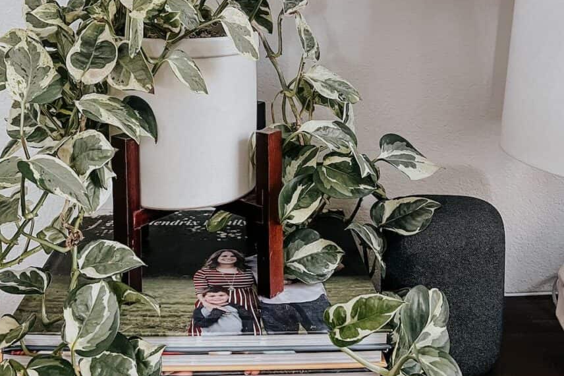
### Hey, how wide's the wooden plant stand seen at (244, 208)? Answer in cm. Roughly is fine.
14 cm.

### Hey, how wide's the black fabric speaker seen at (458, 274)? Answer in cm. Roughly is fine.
11 cm.

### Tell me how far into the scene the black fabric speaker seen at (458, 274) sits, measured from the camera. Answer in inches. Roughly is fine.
35 in.

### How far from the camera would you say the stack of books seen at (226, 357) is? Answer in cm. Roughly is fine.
78 cm.

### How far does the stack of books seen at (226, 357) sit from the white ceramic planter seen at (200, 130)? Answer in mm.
186 mm.

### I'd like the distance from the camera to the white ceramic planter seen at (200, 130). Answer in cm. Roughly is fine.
82 cm.

